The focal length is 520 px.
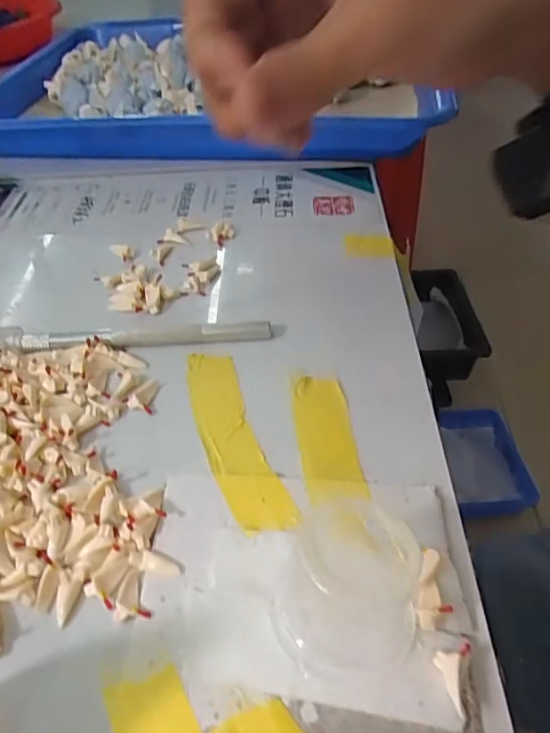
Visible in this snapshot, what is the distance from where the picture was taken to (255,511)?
0.164 m

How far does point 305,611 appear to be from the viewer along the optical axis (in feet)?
0.447

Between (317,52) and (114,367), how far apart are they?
13.1 centimetres

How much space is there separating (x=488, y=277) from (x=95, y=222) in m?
1.255

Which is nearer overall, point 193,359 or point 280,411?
point 280,411

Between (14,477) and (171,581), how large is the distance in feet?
0.221

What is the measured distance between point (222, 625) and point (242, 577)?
0.015 metres

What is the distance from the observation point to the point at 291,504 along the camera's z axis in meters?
0.166

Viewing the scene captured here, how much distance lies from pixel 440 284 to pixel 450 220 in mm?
139

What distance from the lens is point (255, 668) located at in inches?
4.99

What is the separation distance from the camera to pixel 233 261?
11.17 inches

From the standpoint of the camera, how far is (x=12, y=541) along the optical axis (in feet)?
0.508

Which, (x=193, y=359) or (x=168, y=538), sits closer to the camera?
(x=168, y=538)

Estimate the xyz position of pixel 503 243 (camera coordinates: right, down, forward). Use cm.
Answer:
(52.4, -27.6, 134.6)

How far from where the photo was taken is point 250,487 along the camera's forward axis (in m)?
0.173

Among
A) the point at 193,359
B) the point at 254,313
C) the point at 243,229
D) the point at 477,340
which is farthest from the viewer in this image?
the point at 477,340

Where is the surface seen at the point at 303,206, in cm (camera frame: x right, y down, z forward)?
(1.5, -9.0, 32.2)

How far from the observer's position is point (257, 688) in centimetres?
12.4

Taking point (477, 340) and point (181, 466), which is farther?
point (477, 340)

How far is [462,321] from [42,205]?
3.411ft

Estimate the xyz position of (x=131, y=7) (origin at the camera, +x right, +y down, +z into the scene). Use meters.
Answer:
(-0.229, -0.548, 0.880)

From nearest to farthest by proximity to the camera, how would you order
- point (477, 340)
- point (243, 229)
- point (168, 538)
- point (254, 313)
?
1. point (168, 538)
2. point (254, 313)
3. point (243, 229)
4. point (477, 340)

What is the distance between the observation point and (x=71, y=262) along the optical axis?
11.59 inches
